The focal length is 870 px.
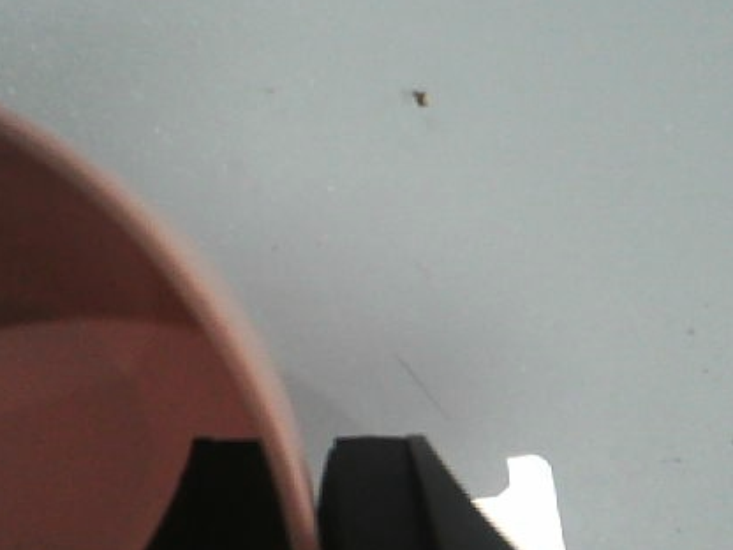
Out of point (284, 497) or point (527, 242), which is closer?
point (284, 497)

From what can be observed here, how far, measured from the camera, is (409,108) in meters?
0.20

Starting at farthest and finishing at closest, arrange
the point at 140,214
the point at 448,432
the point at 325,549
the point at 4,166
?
the point at 448,432
the point at 140,214
the point at 4,166
the point at 325,549

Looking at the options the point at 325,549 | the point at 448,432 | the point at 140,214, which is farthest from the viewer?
the point at 448,432

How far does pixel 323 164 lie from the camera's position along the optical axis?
193mm

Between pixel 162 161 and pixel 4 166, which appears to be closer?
pixel 4 166

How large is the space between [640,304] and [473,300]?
0.126 feet

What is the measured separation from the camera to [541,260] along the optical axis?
0.658ft

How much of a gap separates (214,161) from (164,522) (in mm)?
112

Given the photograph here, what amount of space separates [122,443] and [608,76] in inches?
5.34

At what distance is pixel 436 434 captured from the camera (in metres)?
0.19

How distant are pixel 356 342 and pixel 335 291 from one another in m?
0.01

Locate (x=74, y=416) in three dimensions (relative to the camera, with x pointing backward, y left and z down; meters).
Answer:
(-0.157, 0.054, 0.026)

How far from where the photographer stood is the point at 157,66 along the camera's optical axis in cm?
19.0

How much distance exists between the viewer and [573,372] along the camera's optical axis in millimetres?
200

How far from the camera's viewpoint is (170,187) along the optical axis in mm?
187

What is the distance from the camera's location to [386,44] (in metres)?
0.20

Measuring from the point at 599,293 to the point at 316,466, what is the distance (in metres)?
0.07

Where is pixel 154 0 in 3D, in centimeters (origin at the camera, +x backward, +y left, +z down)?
(-19.2, 4.8, -6.2)

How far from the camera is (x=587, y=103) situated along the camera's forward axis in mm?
205

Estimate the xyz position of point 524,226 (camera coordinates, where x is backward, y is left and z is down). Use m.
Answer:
(-0.200, -0.036, -0.011)

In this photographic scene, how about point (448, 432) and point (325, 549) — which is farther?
point (448, 432)
